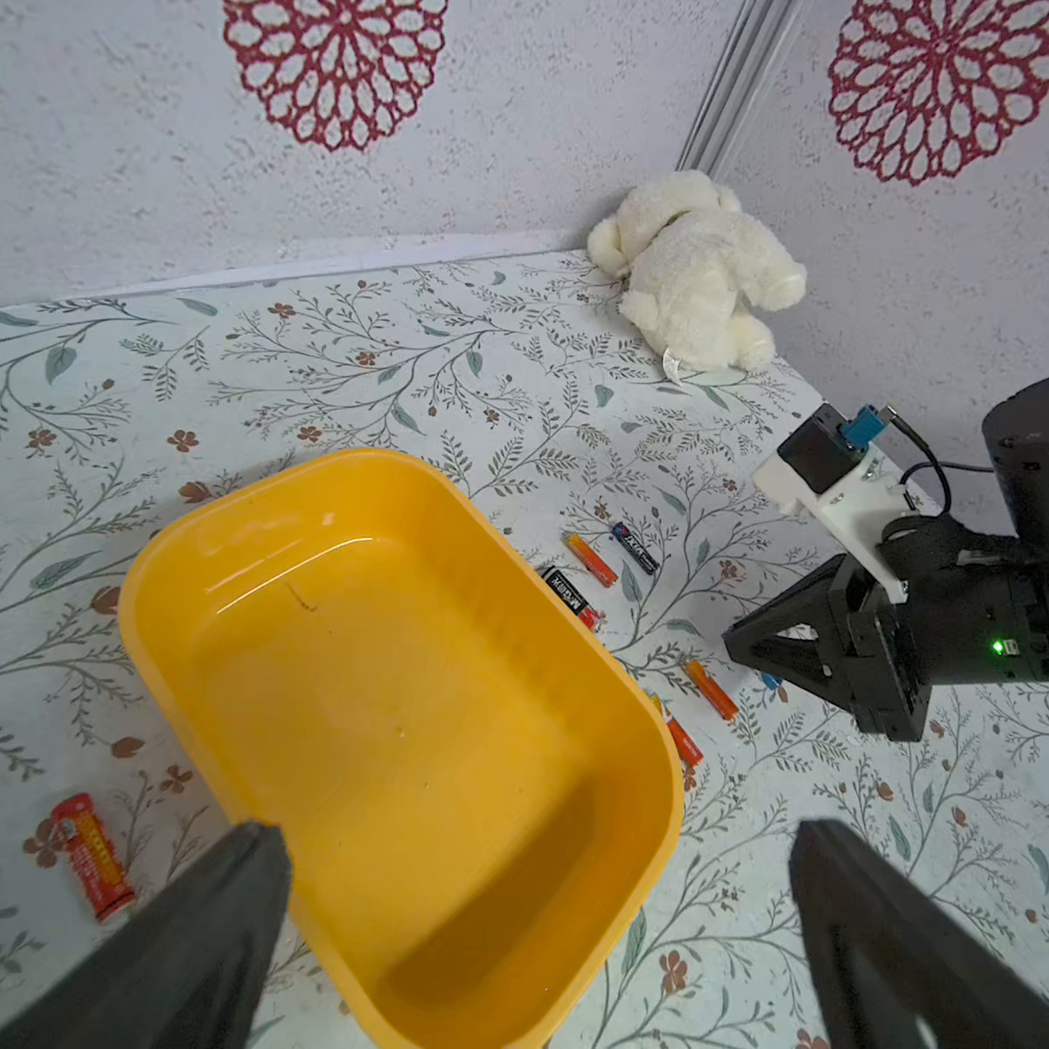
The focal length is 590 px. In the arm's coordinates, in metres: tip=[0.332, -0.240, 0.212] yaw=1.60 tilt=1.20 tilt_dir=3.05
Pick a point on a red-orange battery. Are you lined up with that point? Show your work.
Red-orange battery: at (79, 828)
Going straight down, the gripper lands at: (405, 974)
Gap right in the picture ≈ -0.134 m
Gap up in the picture ≈ 0.040 m
Picture right, in the arm's axes = (cos(yaw), sin(yaw)) = (cos(1.60), sin(1.60)) = (-0.029, 1.000)
Picture up, in the arm's axes = (-sin(yaw), cos(yaw)) = (-1.000, -0.029)
Move = gap right · picture right + gap up · picture up = -0.134 · (-0.029, 1.000) + 0.040 · (-1.000, -0.029) = (-0.036, -0.135) m
Target = tip + move = (0.332, -0.240) + (-0.036, -0.135) = (0.296, -0.375) m
Distance to move = √((-0.036)² + (-0.135)²) = 0.140 m
Lined up (within 0.02 m)? 0.140 ≥ 0.02, so no
